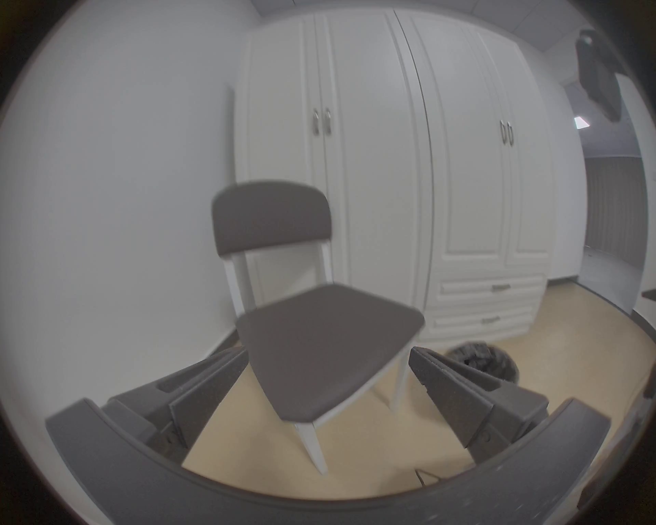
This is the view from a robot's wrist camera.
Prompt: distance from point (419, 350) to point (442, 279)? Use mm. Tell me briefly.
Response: They're about 726 mm apart.

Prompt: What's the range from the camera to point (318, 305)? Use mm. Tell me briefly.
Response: Looks like 492 mm.

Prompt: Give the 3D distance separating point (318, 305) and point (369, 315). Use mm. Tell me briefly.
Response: Roughly 149 mm.

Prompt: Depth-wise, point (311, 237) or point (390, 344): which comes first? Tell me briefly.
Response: Point (390, 344) sits closer.

